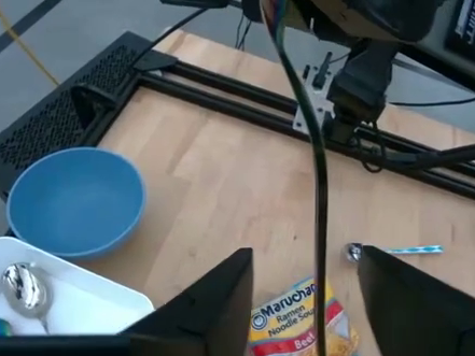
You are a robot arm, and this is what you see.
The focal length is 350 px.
If only the right half of the picture were kept, would the part of the white tray at (97, 307) be cropped out?
Yes.
For someone standing behind the camera and facing the same way, is the packet at (281, 331) to their right or left of the utensil at (25, 286)?
Right.
Starting from the centre of the picture, which direction leads toward the utensil at (25, 286), left or right?
Left.
Would the white tray at (97, 307) mostly fit inside a crop of the image's left half?
Yes.
